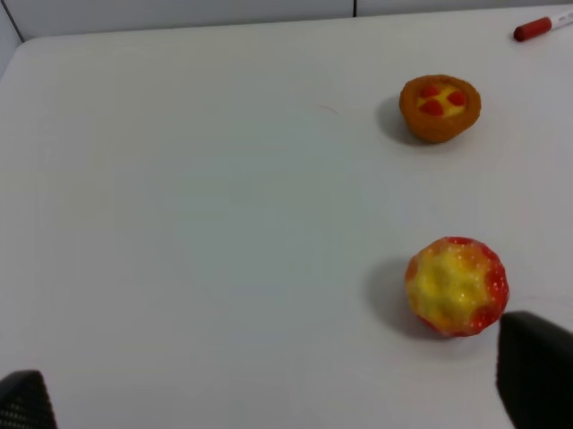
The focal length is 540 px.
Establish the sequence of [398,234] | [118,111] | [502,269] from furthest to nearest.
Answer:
[118,111], [398,234], [502,269]

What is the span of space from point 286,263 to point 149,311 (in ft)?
0.368

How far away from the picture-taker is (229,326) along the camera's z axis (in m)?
0.403

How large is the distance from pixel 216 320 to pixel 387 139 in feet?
0.817

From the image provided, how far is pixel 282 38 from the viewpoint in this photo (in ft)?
2.148

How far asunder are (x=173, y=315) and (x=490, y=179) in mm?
302

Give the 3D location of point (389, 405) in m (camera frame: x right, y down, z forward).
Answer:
(0.069, 0.128, 0.362)

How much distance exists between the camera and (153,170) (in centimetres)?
51.4

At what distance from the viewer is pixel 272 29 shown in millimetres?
668

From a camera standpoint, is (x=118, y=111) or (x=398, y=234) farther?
(x=118, y=111)

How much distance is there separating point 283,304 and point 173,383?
0.318 feet

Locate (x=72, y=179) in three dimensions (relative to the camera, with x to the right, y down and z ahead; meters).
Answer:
(-0.196, -0.030, 0.508)

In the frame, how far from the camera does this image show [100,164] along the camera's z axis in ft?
1.705

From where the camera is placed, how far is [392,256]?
44.2 cm

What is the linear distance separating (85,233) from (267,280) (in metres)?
0.163

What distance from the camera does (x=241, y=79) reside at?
1.988 feet

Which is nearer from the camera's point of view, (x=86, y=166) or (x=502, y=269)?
(x=502, y=269)

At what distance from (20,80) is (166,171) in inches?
9.22

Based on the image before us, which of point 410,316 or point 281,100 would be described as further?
point 281,100

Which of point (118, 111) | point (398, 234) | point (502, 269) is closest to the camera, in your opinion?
point (502, 269)

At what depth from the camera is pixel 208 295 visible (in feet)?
1.381

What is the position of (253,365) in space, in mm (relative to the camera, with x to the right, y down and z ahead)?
(-22, 108, 383)

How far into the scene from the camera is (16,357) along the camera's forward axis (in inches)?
15.40
